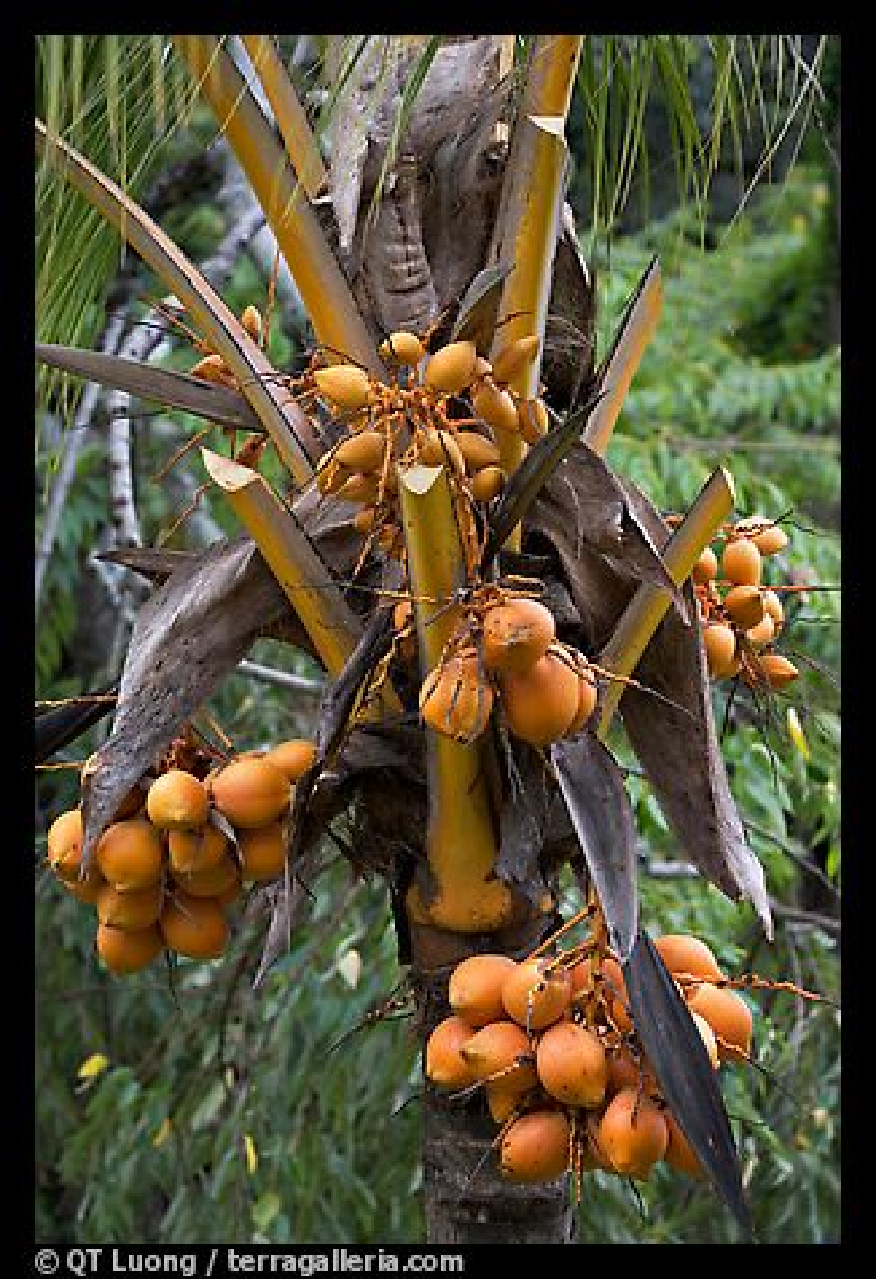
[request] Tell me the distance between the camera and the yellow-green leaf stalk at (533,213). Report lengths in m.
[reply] around 4.87 m
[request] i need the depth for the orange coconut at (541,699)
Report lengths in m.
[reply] around 4.56 m
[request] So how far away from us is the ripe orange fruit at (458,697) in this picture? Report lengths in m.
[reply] around 4.55 m
